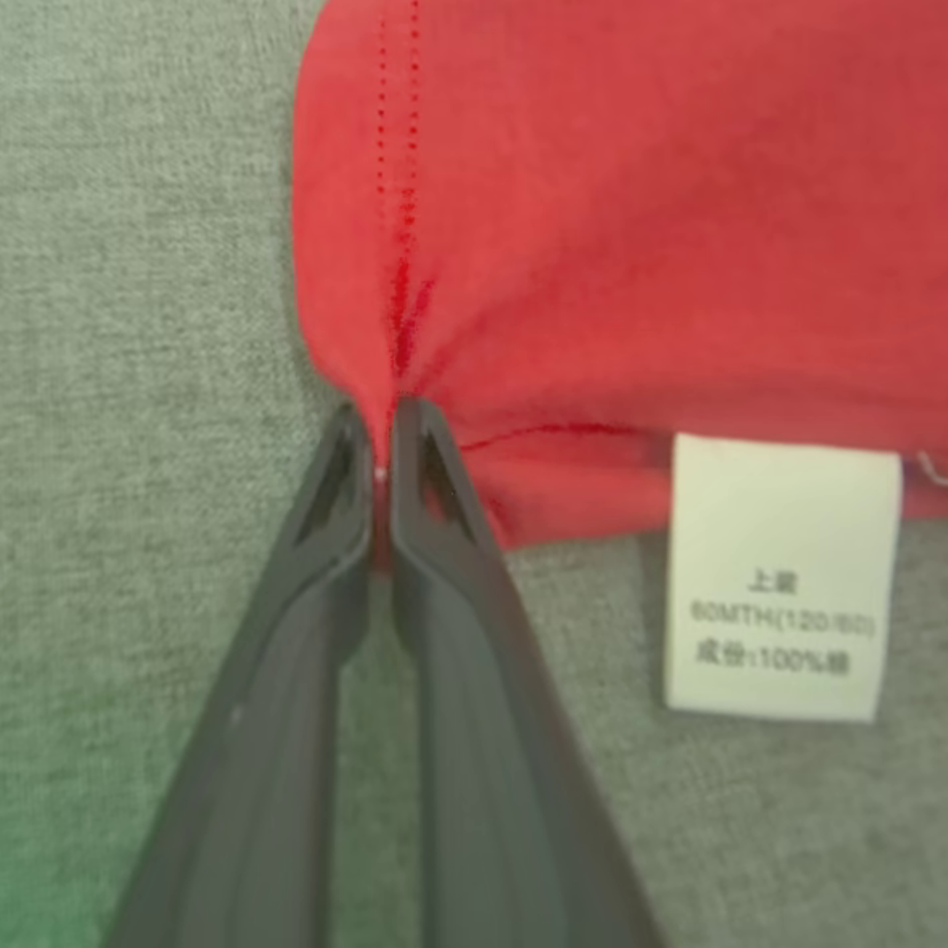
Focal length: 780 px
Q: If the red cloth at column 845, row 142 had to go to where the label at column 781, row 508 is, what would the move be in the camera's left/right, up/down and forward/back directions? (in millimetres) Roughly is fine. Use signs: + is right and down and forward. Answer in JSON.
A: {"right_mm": -17, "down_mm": 50, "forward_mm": -15}
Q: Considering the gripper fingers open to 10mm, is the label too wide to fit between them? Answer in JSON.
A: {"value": true}
